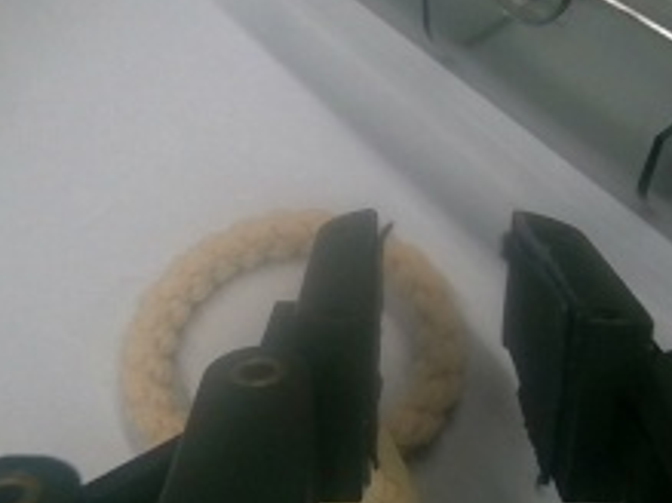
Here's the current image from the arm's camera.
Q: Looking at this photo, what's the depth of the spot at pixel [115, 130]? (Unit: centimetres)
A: ~15.7 centimetres
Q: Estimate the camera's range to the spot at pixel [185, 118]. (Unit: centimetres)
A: ~15.5 centimetres
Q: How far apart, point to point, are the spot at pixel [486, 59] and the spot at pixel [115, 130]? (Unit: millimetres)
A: ~85 millimetres
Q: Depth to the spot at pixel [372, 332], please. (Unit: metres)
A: ~0.075 metres
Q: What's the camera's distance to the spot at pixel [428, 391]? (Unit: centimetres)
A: ~11.0 centimetres
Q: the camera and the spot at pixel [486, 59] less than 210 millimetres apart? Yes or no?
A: Yes
